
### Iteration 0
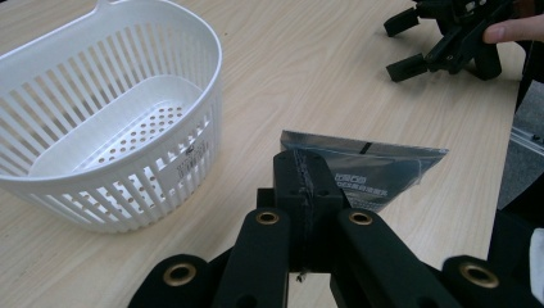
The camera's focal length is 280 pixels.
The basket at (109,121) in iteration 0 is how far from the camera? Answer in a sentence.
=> The z-distance from the camera to the basket at (109,121) in iteration 0 is 24.3 centimetres.

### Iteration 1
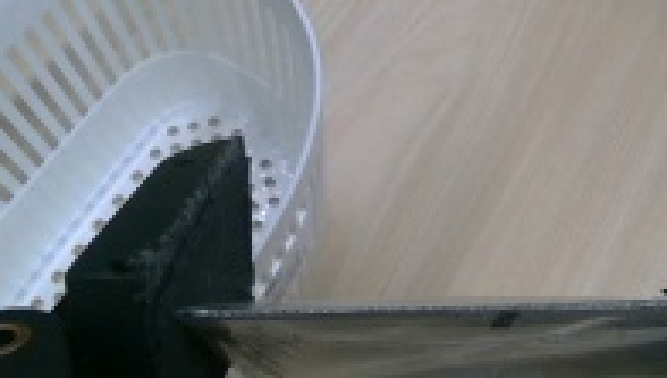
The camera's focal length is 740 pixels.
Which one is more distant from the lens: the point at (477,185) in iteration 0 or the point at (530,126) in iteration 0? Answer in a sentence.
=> Comparing the point at (530,126) in iteration 0 and the point at (477,185) in iteration 0, the more distant object is the point at (530,126) in iteration 0.
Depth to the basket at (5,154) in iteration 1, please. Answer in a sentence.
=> From the lens, the basket at (5,154) in iteration 1 is about 26.1 centimetres away.
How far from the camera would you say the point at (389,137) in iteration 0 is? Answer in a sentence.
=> The distance between the lens and the point at (389,137) in iteration 0 is 29.1 centimetres.
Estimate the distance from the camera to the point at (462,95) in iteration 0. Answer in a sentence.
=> Along the camera's viewing axis, the point at (462,95) in iteration 0 is 34.0 centimetres out.
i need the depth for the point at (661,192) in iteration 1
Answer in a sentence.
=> Along the camera's viewing axis, the point at (661,192) in iteration 1 is 29.4 centimetres out.
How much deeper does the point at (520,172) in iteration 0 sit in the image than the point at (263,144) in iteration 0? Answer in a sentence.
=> The front-to-back separation from the point at (263,144) in iteration 0 back to the point at (520,172) in iteration 0 is 83.7 centimetres.
